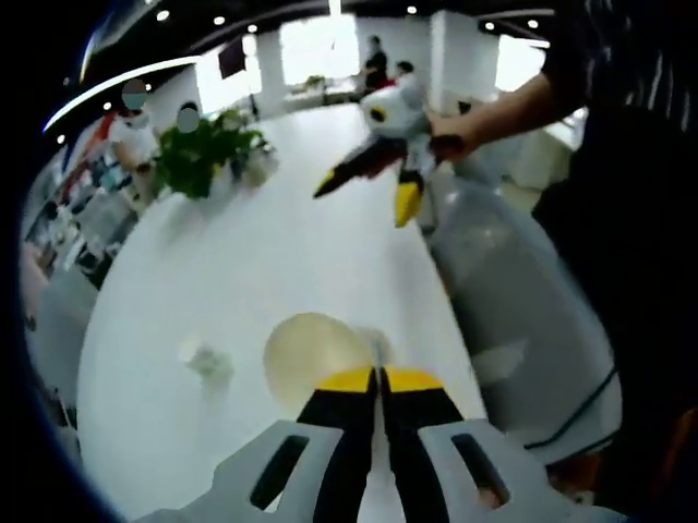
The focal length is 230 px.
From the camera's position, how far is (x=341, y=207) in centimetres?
53.9

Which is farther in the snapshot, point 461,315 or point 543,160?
point 543,160

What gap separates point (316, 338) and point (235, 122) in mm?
742

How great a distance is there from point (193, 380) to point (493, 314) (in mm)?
505

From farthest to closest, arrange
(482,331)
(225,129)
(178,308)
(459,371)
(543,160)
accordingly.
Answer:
(543,160)
(225,129)
(178,308)
(482,331)
(459,371)

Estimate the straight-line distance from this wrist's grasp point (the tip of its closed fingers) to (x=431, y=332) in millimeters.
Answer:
229

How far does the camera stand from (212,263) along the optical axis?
0.443 m

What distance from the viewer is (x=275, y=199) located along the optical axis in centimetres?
58.6

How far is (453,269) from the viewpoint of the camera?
0.403 metres

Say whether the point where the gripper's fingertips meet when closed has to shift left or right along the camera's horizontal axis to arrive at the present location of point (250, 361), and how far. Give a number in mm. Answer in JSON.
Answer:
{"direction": "left", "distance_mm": 188}

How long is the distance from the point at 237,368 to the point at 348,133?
100.5 centimetres

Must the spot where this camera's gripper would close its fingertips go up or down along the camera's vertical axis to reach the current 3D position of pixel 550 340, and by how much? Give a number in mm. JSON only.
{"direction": "down", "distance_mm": 37}

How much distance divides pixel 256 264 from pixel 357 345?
0.397 m

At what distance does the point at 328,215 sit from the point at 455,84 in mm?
4749

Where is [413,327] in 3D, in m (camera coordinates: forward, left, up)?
(0.338, -0.062, -0.089)

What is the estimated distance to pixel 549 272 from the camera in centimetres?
23.7

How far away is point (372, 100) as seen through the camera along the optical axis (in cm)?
22.6

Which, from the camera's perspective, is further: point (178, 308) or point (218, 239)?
point (218, 239)

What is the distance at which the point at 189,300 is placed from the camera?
0.378 meters

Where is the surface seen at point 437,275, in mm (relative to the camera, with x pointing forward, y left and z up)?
(399, -115, -12)

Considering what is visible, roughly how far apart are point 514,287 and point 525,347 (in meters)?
0.088

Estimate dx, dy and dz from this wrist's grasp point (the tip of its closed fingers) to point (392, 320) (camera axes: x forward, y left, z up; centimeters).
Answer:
(22.2, -3.2, -2.9)

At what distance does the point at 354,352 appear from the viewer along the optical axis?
11.1 centimetres

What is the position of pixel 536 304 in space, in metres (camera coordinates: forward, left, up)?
(0.247, -0.213, -0.047)

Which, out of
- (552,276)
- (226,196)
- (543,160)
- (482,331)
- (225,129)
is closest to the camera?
(552,276)

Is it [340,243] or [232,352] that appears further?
[340,243]

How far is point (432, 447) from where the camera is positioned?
0.048 meters
